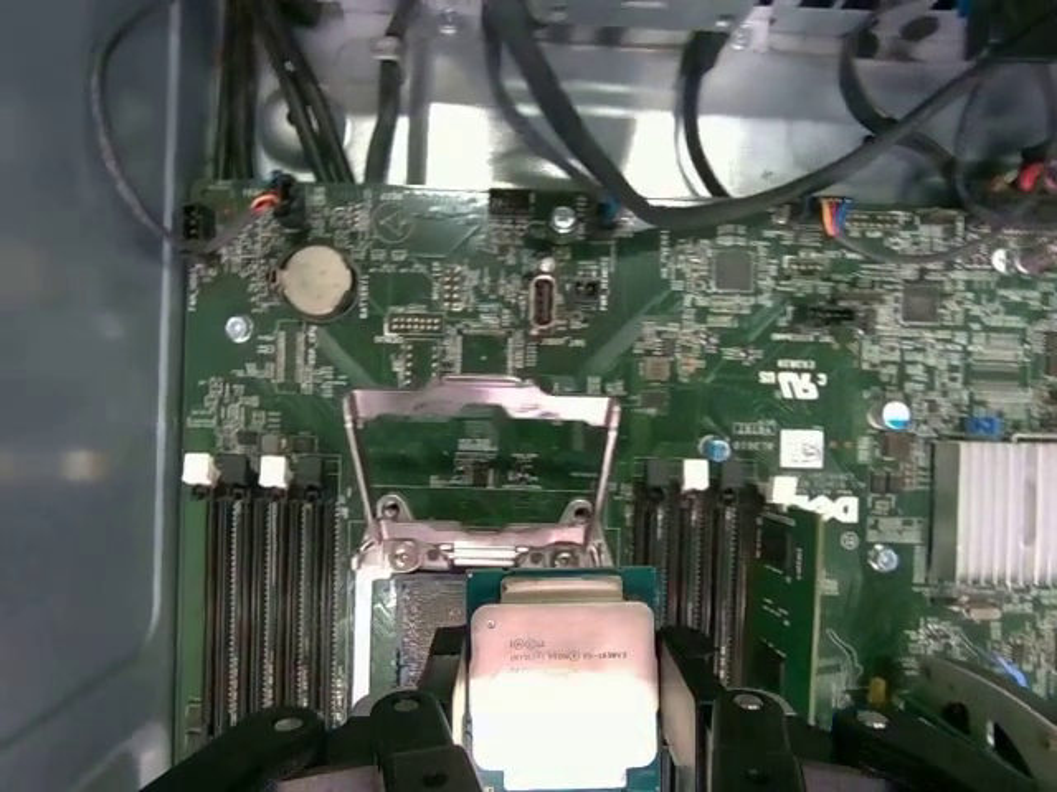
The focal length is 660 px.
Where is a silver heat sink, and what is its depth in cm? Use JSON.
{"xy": [995, 507], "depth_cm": 18.8}
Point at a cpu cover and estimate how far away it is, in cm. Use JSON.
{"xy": [479, 401], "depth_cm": 19.4}
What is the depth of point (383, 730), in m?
0.102
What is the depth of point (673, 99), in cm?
20.8
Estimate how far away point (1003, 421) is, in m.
0.198
